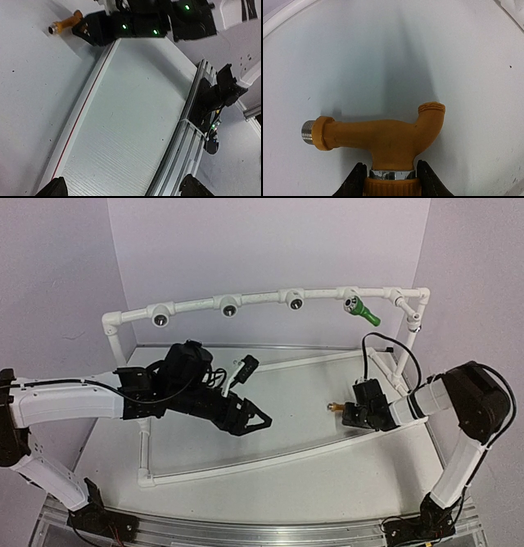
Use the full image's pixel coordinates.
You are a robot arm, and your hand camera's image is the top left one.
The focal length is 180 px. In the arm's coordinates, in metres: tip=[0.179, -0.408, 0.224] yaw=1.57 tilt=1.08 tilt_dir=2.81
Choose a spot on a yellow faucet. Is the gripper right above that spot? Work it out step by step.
Yellow faucet: at (64, 24)
Where the gripper would land: (56, 187)
Offset right in the image ≈ -0.051 m (measured in the arm's xy plane; from this camera angle, the point appears right of the landing spot)
Offset up in the image ≈ 0.331 m
Image right, in the arm's axes = (cos(yaw), sin(yaw)) = (cos(1.57), sin(1.57)) = (0.001, 1.000)
Image up, in the arm's axes = (-sin(yaw), cos(yaw)) = (-1.000, 0.001)
Move = offset right · image right + offset up · image up = -0.051 · (0.001, 1.000) + 0.331 · (-1.000, 0.001) = (-0.331, -0.051) m
Target = tip + move = (0.179, -0.408) + (-0.331, -0.051) = (-0.152, -0.459) m
Distance to move = √((-0.331)² + (-0.051)²) = 0.335 m
Lined up (within 0.02 m)? 0.335 ≥ 0.02, so no
